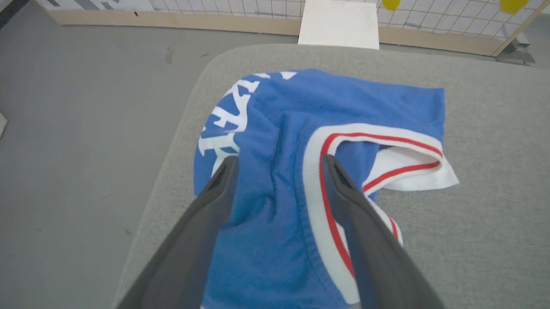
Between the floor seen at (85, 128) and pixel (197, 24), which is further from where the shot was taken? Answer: Pixel (197, 24).
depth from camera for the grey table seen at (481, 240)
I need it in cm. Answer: 15.1 centimeters.
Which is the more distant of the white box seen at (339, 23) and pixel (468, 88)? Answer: The white box seen at (339, 23).
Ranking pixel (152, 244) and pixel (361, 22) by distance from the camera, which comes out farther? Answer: Pixel (361, 22).
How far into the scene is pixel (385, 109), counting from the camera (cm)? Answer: 16.0 centimeters.
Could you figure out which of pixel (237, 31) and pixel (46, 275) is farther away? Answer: Pixel (237, 31).
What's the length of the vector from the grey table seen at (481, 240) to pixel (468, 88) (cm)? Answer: 15.2 centimeters.
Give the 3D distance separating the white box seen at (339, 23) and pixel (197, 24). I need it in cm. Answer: 52.3 centimeters.
